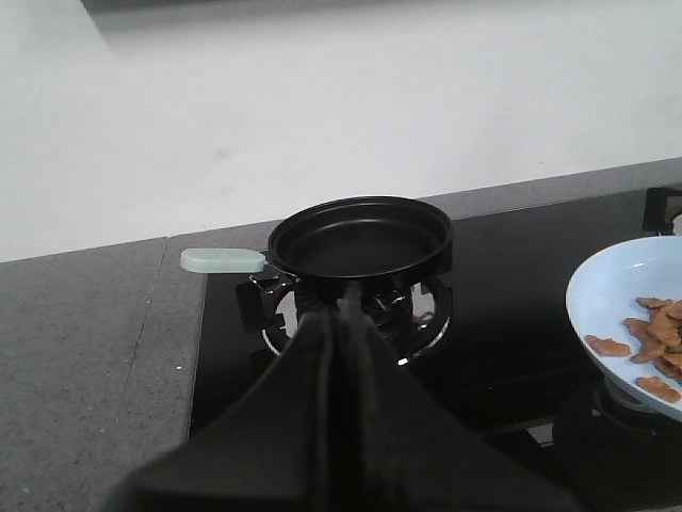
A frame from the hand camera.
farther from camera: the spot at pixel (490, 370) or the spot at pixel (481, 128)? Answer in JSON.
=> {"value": "spot at pixel (481, 128)"}
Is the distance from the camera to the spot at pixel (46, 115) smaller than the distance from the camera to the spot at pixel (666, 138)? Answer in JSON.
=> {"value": true}
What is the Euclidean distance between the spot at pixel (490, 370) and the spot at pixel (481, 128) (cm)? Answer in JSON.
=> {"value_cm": 41.6}
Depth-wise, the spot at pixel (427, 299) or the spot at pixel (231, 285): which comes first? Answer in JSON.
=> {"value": "spot at pixel (427, 299)"}
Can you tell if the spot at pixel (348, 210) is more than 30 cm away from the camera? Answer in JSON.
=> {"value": true}
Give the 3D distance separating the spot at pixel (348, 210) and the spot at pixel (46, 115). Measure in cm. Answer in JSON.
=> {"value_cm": 38.7}
